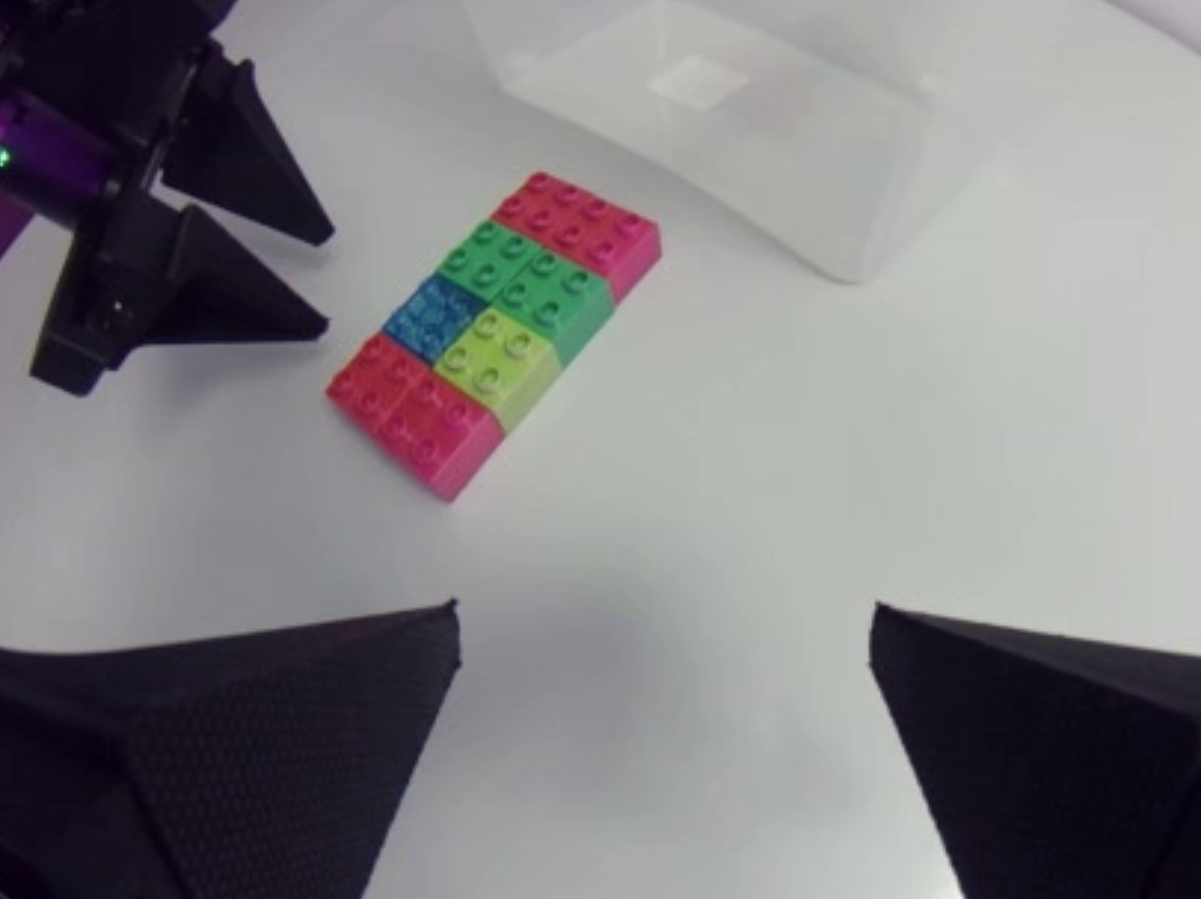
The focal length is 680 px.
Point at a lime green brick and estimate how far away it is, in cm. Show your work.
Position in the image: (499, 363)
Opposite edges: (472, 398), (532, 332)
Apparent size = sqrt((532 - 472)^2 + (398 - 332)^2) = 89 px
Physical size ≈ 3.1 cm
Depth = focal length * physical size / apparent size = 680 * 3.1 / 89 = 23.7 cm
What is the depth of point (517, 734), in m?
0.190
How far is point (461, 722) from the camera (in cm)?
19.2
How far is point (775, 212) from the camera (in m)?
0.252
